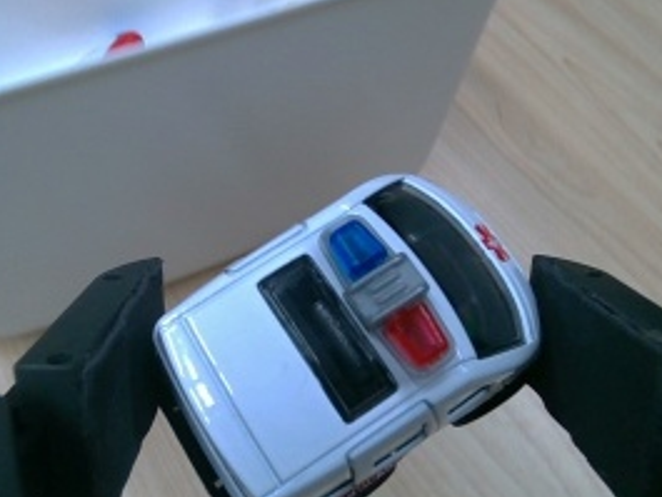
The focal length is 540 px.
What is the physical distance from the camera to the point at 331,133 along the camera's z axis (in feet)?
0.673

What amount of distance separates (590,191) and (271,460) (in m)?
0.281

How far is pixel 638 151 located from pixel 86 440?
1.104 ft

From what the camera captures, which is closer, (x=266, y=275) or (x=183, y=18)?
(x=266, y=275)

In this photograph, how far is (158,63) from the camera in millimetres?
136

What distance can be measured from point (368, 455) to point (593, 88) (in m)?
0.331

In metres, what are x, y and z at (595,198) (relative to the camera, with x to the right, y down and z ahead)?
(0.142, -0.027, 0.302)

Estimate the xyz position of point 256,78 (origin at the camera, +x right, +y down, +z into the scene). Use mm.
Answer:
(-22, -50, 159)

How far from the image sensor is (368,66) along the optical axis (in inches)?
7.09

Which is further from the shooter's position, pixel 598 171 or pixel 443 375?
pixel 598 171

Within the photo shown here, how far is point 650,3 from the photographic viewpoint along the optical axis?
14.97 inches

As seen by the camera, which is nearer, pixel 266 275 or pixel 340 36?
pixel 266 275

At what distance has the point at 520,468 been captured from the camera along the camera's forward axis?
23.4cm

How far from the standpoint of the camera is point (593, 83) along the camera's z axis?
1.120 ft

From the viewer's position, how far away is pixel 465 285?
0.086m

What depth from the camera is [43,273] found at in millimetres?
197

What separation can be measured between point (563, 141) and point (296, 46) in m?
0.217

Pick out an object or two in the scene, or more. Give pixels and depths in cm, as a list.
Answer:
- white toy police car (343,353): 7.8 cm
